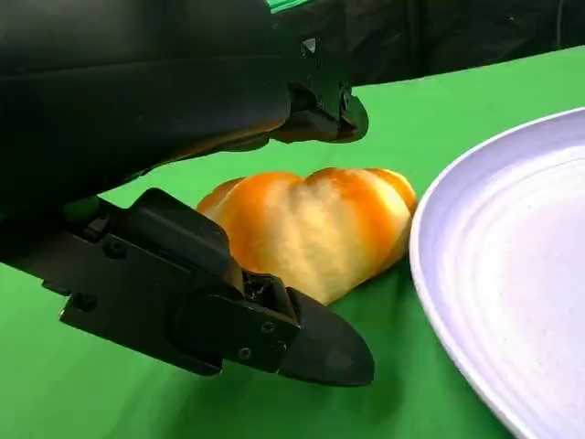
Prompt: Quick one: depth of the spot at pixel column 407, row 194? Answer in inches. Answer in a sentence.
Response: The z-distance from the camera to the spot at pixel column 407, row 194 is 6 in.

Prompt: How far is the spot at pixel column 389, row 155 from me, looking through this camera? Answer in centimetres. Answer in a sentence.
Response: Relative to the camera, the spot at pixel column 389, row 155 sits at a depth of 25 cm.

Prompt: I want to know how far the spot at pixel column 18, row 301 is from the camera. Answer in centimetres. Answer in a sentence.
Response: From where the picture was taken, the spot at pixel column 18, row 301 is about 22 cm away.

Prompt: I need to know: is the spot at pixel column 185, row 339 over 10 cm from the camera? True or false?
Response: False

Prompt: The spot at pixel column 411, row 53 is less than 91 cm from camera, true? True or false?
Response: True

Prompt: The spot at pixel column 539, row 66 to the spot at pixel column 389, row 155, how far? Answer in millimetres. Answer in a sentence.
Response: Going straight from the spot at pixel column 539, row 66 to the spot at pixel column 389, row 155 covers 191 mm.

